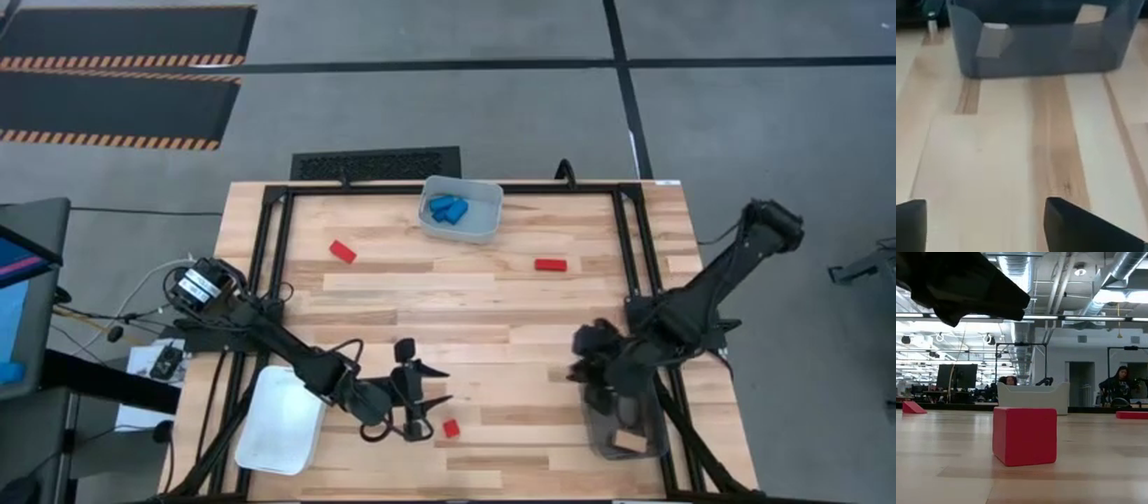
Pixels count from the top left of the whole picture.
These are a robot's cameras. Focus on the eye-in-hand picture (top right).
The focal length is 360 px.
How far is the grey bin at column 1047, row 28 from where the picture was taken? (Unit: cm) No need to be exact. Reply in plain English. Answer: Estimated at 38 centimetres.
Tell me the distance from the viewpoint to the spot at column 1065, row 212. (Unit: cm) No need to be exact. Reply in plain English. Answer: 9 centimetres.
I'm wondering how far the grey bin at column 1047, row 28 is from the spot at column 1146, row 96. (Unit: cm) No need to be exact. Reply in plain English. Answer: Roughly 12 centimetres.
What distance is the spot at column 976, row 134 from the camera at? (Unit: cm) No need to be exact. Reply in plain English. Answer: It's about 33 centimetres away.
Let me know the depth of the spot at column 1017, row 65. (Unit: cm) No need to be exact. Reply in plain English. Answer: Around 40 centimetres.
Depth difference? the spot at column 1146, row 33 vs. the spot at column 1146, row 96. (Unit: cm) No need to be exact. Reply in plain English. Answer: It's 11 centimetres deeper.
